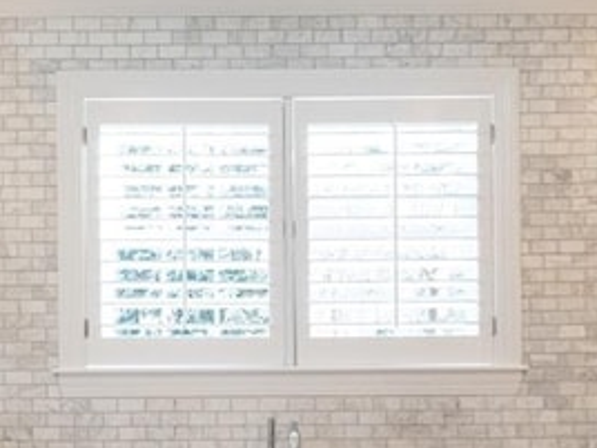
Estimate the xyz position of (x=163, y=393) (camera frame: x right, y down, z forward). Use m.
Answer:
(-0.51, 0.65, 2.72)

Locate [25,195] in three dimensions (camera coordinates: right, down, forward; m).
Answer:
(-1.04, -0.10, 2.84)

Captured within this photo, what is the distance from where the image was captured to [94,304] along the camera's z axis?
2775mm

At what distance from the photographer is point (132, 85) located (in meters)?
2.89

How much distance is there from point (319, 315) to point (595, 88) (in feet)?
4.46

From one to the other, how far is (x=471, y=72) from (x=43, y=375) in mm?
1986

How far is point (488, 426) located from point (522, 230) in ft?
2.48

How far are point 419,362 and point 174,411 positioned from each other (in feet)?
3.12

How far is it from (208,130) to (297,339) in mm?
863

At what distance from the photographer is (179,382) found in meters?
2.72

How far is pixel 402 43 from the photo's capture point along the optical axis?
2.95 meters

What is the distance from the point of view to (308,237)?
2.82 metres

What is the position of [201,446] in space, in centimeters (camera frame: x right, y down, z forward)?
(-37, 85, 270)

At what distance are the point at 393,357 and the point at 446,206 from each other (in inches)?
23.9

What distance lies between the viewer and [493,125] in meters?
2.91

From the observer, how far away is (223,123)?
2884 millimetres

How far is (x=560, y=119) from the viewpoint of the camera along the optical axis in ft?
9.61

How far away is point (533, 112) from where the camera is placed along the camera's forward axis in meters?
2.93
